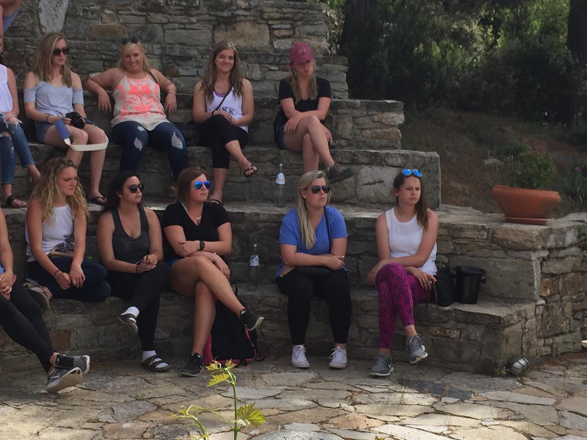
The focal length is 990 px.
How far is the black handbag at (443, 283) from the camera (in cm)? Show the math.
Edge pixels: (445, 266), (445, 306)
True size ≈ 25.8 cm
Size in pixels = 306 − 266 = 40 px
Distance = focal length × true size ÷ size in pixels = 990 × 25.8 ÷ 40 = 638.5 cm
